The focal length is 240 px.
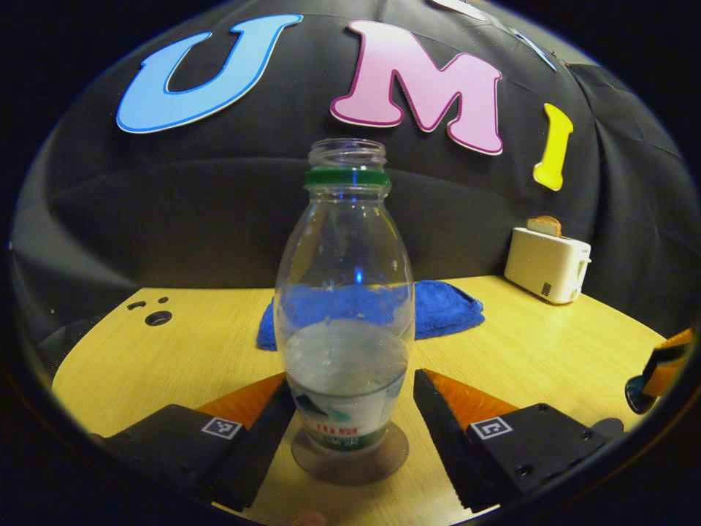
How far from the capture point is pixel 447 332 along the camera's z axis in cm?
33.1

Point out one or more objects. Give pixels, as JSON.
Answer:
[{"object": "round coaster", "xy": [388, 460]}, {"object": "water bottle", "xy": [345, 307]}]

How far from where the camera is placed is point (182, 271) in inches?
15.49

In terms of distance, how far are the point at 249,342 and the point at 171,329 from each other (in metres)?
0.152

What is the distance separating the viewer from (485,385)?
0.217 meters

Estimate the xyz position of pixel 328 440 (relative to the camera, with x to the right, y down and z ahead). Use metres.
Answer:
(-0.014, 0.127, 0.106)

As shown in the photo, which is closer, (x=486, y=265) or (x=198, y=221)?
(x=198, y=221)

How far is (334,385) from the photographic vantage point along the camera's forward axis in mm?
88

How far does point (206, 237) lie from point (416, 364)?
426 millimetres

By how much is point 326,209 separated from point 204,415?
0.115m

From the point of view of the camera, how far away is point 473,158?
1.270 ft

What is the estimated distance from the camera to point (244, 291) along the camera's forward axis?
0.433 metres

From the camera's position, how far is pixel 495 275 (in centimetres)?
58.8

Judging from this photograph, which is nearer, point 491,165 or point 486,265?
point 491,165

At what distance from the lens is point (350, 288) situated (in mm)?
85

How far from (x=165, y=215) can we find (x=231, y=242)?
15.7 cm

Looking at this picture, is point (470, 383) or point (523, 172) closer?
point (470, 383)

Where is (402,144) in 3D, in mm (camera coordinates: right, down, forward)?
(91, -237, 355)
